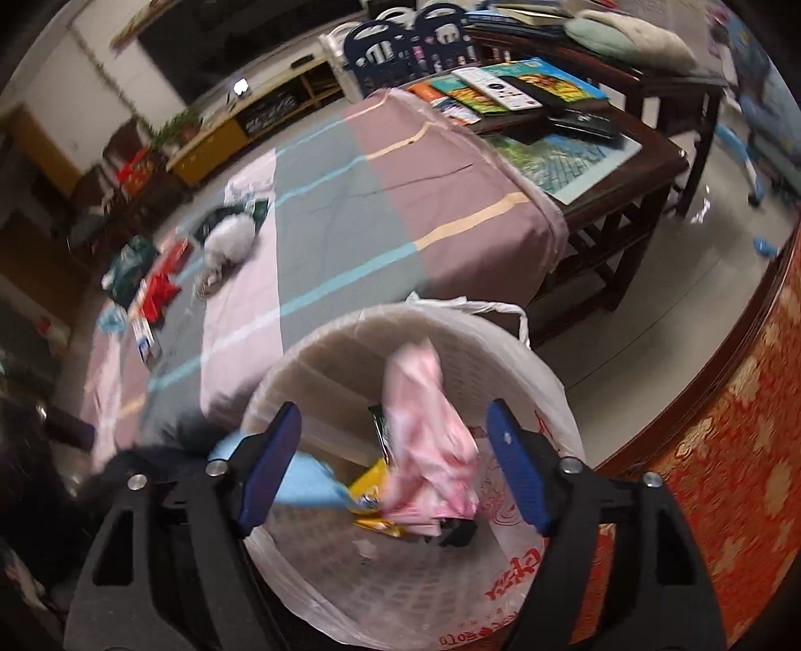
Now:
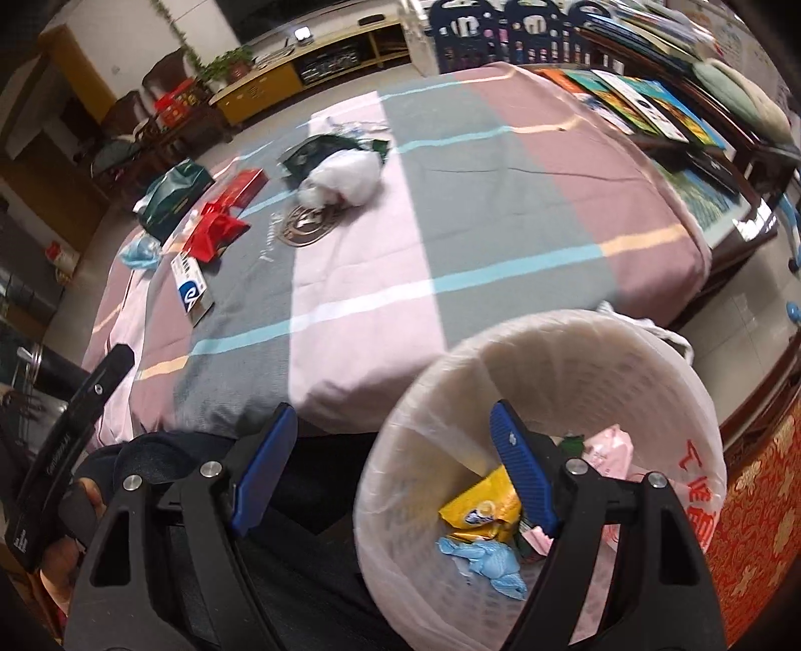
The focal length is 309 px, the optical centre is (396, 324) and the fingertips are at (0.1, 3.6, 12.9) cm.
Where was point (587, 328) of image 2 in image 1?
[382, 319]
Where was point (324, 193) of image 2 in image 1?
[216, 256]
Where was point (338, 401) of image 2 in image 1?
[227, 406]
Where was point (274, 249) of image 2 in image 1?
[193, 304]
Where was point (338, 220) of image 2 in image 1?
[231, 274]
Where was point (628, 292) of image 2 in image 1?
[438, 277]
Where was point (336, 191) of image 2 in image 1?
[222, 253]
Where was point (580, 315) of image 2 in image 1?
[377, 310]
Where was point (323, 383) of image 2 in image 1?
[218, 395]
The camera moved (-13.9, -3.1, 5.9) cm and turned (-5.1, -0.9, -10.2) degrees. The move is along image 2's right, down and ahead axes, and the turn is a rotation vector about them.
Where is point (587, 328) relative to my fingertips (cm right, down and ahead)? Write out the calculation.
In image 1: (382, 319)
Lens distortion: too large to triangulate
Depth ~ 19.1 cm
Right of the camera ~ 13.7 cm
Down from the camera ~ 0.2 cm
From the fingertips = (right, down, depth) - fingertips = (13.7, 0.2, 19.1) - (0.1, 3.6, 12.9) = (13.6, -3.4, 6.2) cm
Between the fingers? no
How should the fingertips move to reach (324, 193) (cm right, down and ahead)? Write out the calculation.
In image 1: (216, 256)
Lens distortion: too large to triangulate
Depth ~ 28.7 cm
Right of the camera ~ -7.4 cm
Down from the camera ~ -13.4 cm
From the fingertips = (right, down, depth) - fingertips = (-7.4, -13.4, 28.7) - (0.1, 3.6, 12.9) = (-7.5, -17.0, 15.8) cm
Between the fingers? no
